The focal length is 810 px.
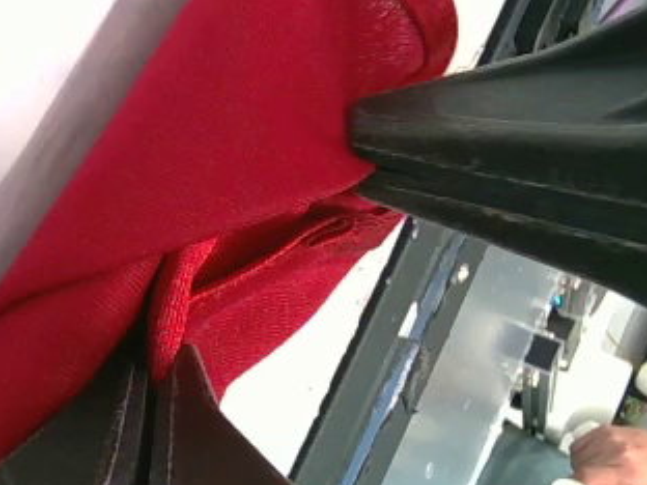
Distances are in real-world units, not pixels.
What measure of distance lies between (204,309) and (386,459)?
0.917ft

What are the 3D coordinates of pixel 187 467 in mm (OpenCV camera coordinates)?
(-14, 24, 83)

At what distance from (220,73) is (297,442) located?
0.608 ft

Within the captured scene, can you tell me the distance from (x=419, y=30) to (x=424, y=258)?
0.732ft

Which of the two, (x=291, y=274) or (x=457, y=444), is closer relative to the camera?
(x=291, y=274)

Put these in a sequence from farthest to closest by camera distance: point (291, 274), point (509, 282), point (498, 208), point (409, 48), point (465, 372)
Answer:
1. point (509, 282)
2. point (465, 372)
3. point (291, 274)
4. point (409, 48)
5. point (498, 208)

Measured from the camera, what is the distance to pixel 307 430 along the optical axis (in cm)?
27.6

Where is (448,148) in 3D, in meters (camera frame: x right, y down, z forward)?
(0.015, -0.012, 0.104)

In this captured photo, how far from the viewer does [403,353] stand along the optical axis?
35.9cm

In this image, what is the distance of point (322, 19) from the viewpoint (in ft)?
0.380

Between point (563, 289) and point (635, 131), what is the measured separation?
0.820 metres

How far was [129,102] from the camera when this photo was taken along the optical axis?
0.372ft

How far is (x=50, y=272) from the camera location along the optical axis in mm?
105

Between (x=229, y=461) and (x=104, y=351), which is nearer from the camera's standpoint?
(x=229, y=461)

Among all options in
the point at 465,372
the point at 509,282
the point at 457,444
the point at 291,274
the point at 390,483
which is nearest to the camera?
the point at 291,274

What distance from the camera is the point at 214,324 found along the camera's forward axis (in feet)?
0.478

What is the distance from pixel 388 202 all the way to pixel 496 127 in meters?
0.022

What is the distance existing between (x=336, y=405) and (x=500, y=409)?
1.633 feet

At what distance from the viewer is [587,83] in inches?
4.24

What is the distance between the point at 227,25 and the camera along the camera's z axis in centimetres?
11.2

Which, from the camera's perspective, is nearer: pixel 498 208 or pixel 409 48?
pixel 498 208

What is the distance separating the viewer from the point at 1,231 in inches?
4.34

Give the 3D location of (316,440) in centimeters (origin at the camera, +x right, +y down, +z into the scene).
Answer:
(-0.3, 7.2, 29.6)
